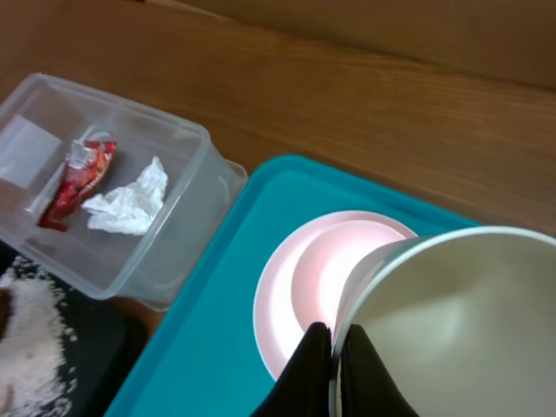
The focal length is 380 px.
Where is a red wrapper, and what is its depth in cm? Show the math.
Position in the image: (89, 155)
Opposite edges: (54, 228), (97, 141)
Apparent size = √((97 - 54)² + (228 - 141)²) = 97 px
Actual size ≈ 12.8 cm
Distance = focal length × actual size / apparent size = 380 × 12.8 / 97 = 50.1 cm
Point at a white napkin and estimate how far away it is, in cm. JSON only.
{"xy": [123, 210], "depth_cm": 44.2}
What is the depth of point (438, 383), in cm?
13.5
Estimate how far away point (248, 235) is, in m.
0.425
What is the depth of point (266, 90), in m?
0.513
